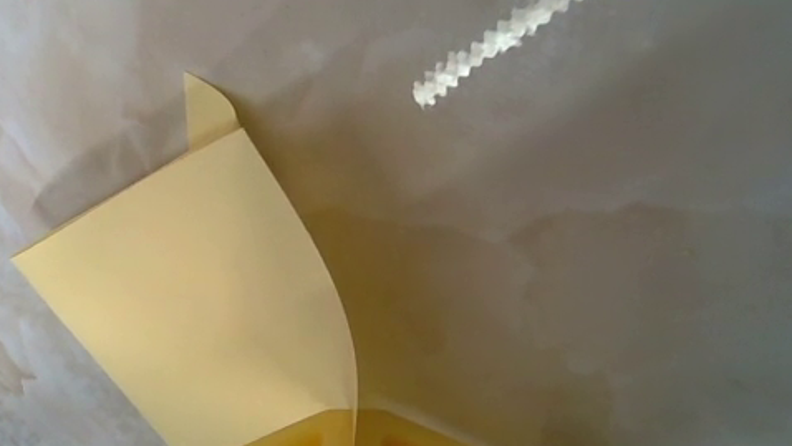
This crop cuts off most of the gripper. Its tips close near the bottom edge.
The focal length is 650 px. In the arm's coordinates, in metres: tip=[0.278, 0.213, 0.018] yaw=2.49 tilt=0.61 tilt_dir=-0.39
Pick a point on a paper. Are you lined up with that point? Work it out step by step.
Paper: pixel (191, 282)
Spot straight below the gripper: (396, 392)
Error right in the image ~ -0.037 m
Error up in the image ~ 0.009 m
Image right, in the arm's axes = (cos(yaw), sin(yaw)) = (cos(2.49), sin(2.49)) = (-0.795, 0.606)
Image up, in the arm's axes = (-sin(yaw), cos(yaw)) = (-0.606, -0.795)
Move = error right * image right + error up * image up = -0.037 * (-0.795, 0.606) + 0.009 * (-0.606, -0.795) = (0.024, -0.030) m
Goal = tip + move = (0.278, 0.213) + (0.024, -0.030) = (0.302, 0.183) m
Distance to move = sqrt(0.024**2 + (-0.030)**2) = 0.038 m
Lined up (within 0.02 m)? 0.038 >= 0.02, so no
